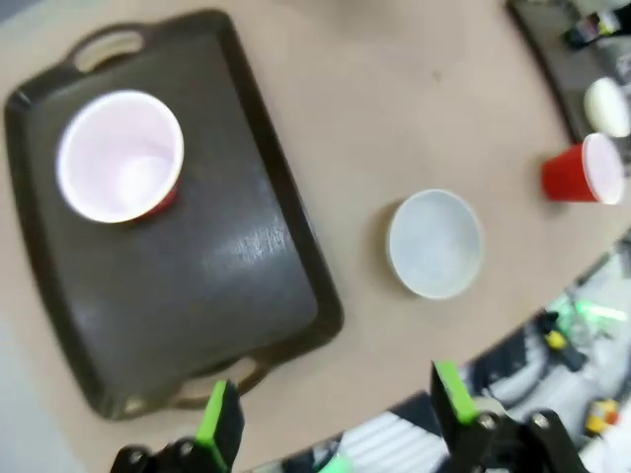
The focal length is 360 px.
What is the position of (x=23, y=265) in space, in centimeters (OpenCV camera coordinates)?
(-31.3, 2.9, 29.2)

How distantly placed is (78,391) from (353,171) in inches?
15.35

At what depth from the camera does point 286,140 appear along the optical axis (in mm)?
372

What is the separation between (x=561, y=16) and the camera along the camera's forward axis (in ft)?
1.73

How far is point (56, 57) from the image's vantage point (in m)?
0.31

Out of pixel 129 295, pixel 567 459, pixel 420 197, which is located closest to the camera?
pixel 567 459

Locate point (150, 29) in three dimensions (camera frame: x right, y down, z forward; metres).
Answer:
(-0.181, -0.228, 0.318)

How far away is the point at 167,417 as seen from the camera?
324 mm

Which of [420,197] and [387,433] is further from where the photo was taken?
[387,433]

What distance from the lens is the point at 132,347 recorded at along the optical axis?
0.32 m

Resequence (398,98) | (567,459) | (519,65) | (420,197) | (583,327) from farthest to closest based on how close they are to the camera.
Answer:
(583,327) > (519,65) > (398,98) > (420,197) > (567,459)

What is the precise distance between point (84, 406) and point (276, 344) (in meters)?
0.23

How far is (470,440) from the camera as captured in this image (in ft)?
0.27

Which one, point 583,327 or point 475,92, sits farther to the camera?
point 583,327

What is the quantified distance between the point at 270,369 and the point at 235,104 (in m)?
0.27

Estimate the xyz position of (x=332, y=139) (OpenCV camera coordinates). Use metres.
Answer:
(0.018, -0.106, 0.384)

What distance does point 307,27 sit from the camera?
1.268 ft

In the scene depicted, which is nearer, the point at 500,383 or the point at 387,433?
the point at 387,433

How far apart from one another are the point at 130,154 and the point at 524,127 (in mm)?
525

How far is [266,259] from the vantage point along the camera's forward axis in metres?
0.36

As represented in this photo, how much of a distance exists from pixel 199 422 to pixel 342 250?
242 mm

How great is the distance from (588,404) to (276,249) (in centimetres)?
89.2

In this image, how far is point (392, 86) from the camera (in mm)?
408
